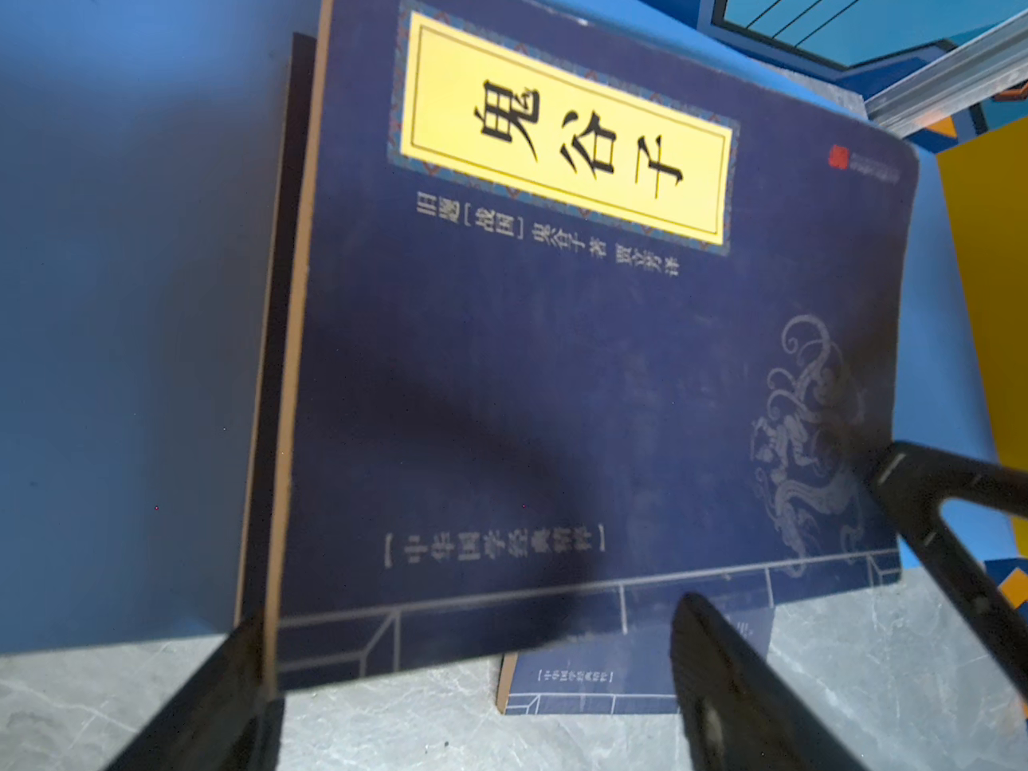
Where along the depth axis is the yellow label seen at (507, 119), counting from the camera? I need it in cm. 11.7 cm
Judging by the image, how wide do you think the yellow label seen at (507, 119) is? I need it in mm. 29 mm
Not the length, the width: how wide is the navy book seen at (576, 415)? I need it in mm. 128 mm
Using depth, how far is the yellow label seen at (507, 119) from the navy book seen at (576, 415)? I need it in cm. 6.3 cm
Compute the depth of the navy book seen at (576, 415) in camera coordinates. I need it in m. 0.119 m
